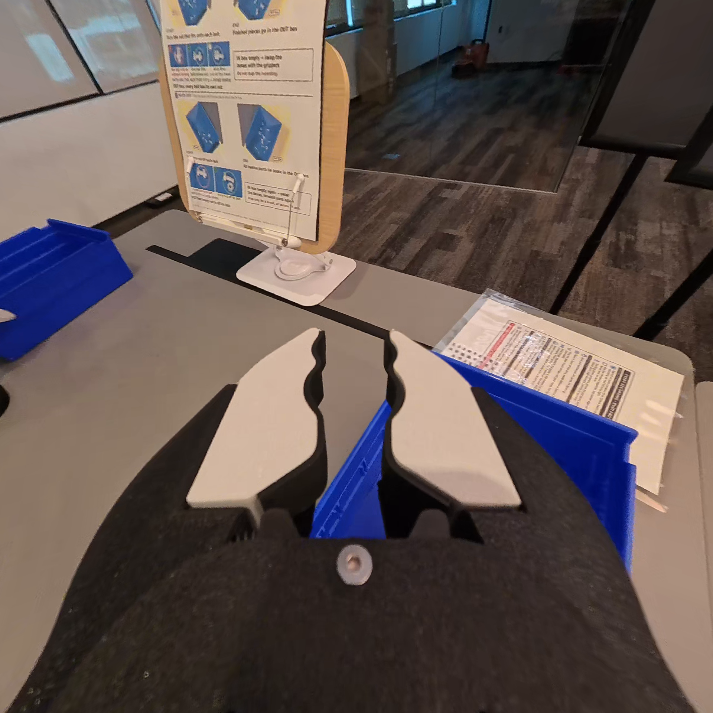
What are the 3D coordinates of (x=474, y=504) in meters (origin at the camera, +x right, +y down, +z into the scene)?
(0.024, 0.031, 0.062)

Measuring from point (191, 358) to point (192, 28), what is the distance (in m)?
0.46

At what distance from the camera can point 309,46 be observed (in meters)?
0.34

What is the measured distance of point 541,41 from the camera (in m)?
4.32

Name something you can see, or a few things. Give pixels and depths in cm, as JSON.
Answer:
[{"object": "bagged printed sheet", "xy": [559, 366], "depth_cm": 43.4}, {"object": "grey table", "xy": [154, 366], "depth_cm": 50.2}, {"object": "white stand", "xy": [313, 285], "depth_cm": 59.9}]

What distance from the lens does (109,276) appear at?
63.1cm

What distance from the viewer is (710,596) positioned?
0.27m

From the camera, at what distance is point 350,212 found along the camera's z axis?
234.1 cm

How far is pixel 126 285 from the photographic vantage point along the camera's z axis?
0.66m

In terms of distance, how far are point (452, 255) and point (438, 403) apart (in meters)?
1.96

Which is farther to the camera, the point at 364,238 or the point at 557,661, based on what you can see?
the point at 364,238

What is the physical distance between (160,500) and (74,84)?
11.553 feet

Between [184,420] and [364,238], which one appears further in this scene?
[364,238]

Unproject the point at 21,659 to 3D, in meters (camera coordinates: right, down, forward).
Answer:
(-0.318, 0.287, 0.283)

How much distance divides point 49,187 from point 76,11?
47.00 inches

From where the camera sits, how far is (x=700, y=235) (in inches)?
68.73

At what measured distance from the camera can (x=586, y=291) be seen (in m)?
1.54

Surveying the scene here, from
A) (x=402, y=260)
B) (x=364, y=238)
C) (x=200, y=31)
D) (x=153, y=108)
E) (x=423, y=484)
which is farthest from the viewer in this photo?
(x=153, y=108)
